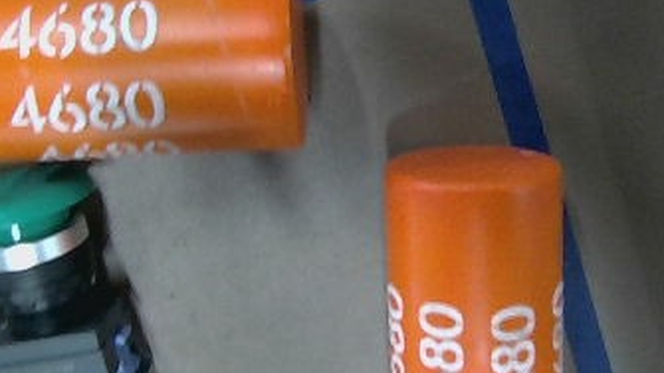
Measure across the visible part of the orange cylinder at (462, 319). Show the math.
Physical span ≈ 4.4 cm
Opposite edges: (389, 319), (561, 319)
Apparent span = 561 − 389 = 172 px
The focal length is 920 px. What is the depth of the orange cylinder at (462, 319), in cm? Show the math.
Depth = focal length × physical span / apparent span = 920 × 4.4 / 172 = 23.5 cm
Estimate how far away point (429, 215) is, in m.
0.220
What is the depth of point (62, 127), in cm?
20.8
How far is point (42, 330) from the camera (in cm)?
23.5
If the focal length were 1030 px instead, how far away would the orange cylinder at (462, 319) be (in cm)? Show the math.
Depth = focal length × physical span / apparent span = 1030 × 4.4 / 172 = 26.3 cm
